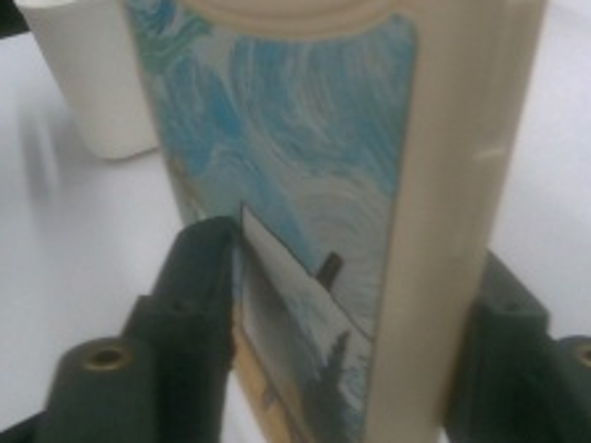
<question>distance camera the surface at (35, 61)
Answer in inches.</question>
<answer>16.9 inches</answer>
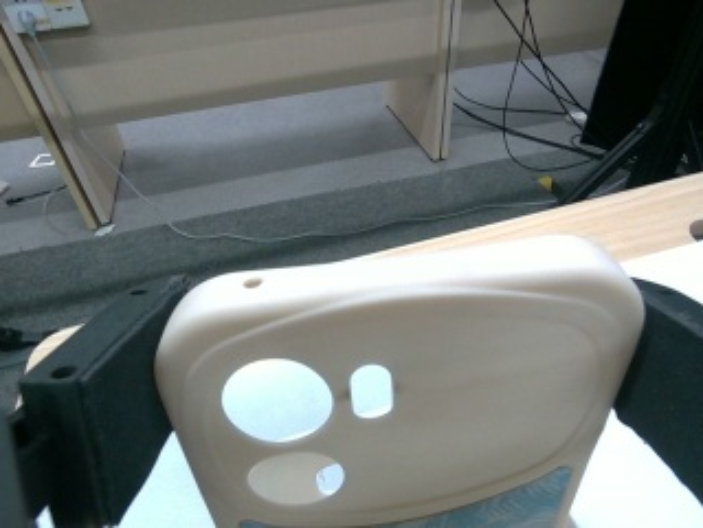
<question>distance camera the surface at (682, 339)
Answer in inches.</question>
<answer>3.0 inches</answer>
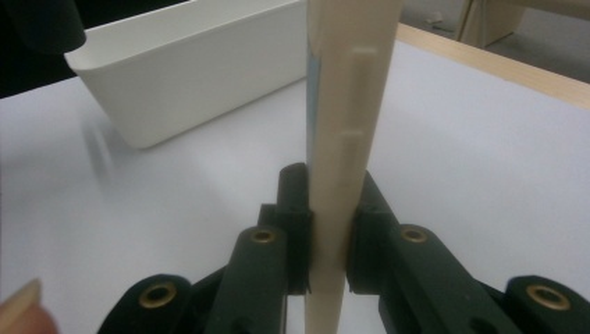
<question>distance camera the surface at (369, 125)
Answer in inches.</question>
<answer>2.7 inches</answer>
